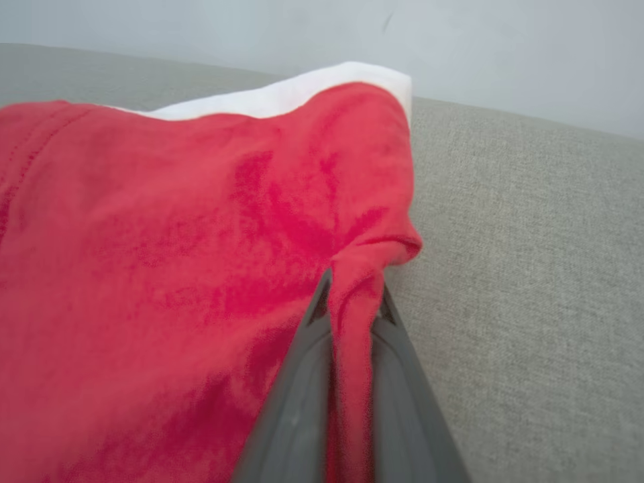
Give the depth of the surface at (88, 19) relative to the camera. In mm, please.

I'd estimate 529mm.

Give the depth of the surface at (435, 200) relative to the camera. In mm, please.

Somewhere near 172mm.

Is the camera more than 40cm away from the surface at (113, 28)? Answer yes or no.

yes

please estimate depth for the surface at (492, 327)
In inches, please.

About 4.8in.

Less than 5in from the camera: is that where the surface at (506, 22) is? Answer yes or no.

no

